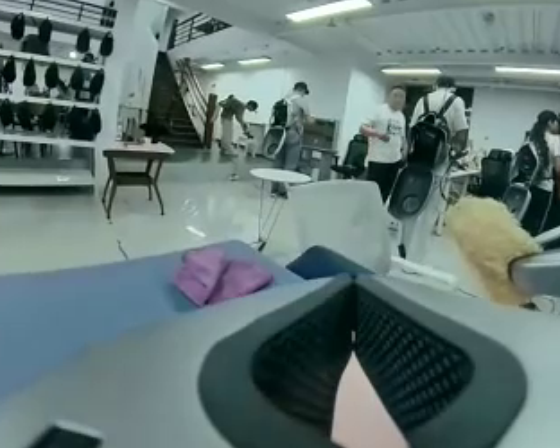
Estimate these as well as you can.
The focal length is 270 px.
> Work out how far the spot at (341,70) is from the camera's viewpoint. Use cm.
I'd say 368.3 cm.
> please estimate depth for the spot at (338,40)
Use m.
The depth is 3.474 m.
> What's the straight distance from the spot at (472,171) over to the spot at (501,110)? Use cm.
It comes to 138.9 cm.
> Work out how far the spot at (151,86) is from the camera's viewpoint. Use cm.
Approximately 398.4 cm.
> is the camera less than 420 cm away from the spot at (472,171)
yes
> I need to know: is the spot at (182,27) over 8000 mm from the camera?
no
